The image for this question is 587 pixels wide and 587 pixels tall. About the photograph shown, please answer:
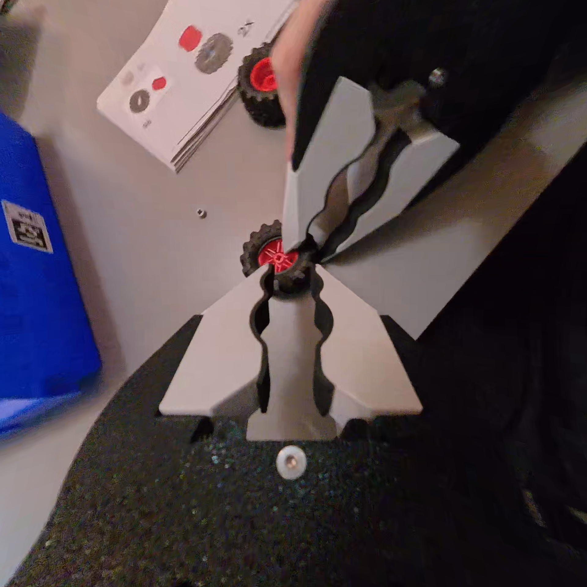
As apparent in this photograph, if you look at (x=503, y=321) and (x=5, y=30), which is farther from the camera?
(x=5, y=30)

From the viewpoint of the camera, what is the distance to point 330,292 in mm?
110

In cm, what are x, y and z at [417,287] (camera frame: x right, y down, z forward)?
(8.9, -0.5, 17.7)

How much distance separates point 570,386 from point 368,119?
0.231m

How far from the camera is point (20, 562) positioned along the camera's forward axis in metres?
0.210

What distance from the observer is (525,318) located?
8.01 inches

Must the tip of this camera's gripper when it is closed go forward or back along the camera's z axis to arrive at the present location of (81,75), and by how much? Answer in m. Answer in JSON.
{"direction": "forward", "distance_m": 0.108}

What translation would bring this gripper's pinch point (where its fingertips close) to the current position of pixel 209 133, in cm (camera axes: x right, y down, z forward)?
(-7.7, -13.2, 7.3)

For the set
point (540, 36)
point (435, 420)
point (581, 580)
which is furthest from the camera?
point (581, 580)

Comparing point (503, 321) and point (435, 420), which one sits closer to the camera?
point (435, 420)

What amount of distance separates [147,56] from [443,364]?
412 mm

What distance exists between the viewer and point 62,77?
266 mm

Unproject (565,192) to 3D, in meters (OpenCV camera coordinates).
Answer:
(0.191, -0.071, 0.173)

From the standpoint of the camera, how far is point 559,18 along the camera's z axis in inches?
3.24

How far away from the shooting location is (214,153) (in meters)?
0.222

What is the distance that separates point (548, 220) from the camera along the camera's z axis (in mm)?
180

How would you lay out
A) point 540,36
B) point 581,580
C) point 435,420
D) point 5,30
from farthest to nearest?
point 5,30 > point 581,580 > point 540,36 > point 435,420

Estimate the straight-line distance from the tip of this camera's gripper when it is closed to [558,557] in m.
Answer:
0.271

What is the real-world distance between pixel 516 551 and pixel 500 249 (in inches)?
8.47

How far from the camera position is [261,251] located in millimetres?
180

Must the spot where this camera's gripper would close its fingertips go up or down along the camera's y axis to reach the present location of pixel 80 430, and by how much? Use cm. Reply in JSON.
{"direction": "down", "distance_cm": 13.4}

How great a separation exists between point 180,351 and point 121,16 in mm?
387

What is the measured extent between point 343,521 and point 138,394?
5.8 centimetres

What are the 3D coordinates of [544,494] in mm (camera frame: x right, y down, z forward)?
(208, 166, 204)

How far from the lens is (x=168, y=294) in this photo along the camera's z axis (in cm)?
21.3

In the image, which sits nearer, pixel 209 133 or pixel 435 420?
pixel 435 420
